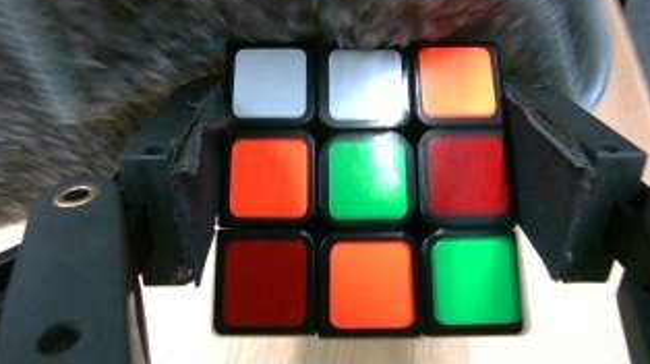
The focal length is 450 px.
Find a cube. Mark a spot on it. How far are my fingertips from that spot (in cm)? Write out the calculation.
Where the fingertips would meet: pixel (371, 143), depth ≈ 11.2 cm
Cube: pixel (369, 184), depth ≈ 9.4 cm
Ahead = object depth - fingertip depth = 9.4 - 11.2 = -1.8 cm
Right of the fingertips ≈ -0.2 cm
Down from the fingertips ≈ 0.8 cm
Distance = sqrt(ahead^2 + right^2 + down^2) = sqrt((-1.8)^2 + (-0.2)^2 + 0.8^2) = 2.0 cm
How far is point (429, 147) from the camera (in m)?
0.094
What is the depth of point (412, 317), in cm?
8.7
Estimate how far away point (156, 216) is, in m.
0.074
